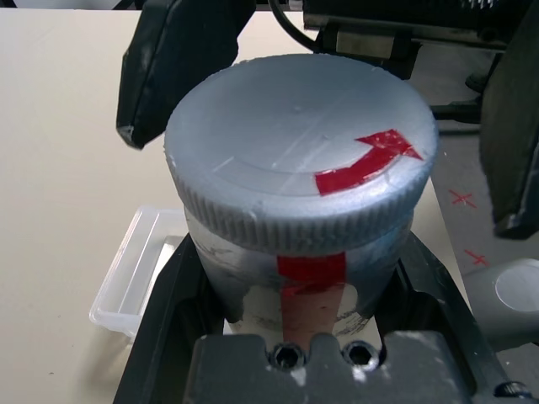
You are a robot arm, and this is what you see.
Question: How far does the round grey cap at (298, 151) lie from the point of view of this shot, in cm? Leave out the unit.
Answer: 6.4

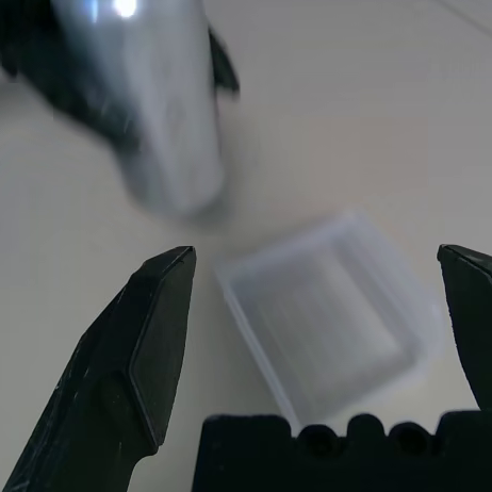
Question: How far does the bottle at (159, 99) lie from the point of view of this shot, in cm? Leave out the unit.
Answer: 18.6

